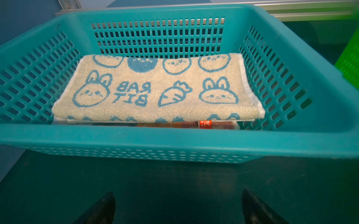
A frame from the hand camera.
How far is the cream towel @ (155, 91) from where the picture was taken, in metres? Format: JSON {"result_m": 0.184}
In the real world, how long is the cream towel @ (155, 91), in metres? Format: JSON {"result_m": 0.266}
